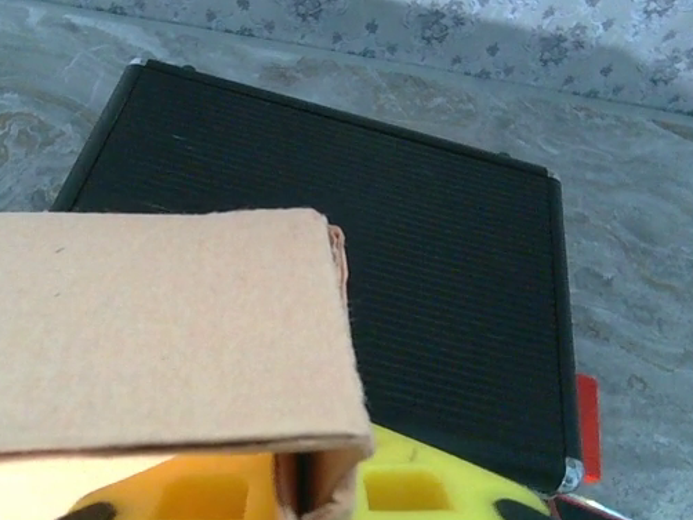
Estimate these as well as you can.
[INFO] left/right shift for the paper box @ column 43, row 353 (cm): left by 3.2
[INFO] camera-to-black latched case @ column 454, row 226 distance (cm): 32.1
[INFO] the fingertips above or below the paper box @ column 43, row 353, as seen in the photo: below
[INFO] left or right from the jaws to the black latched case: right
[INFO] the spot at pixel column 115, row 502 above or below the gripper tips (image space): below
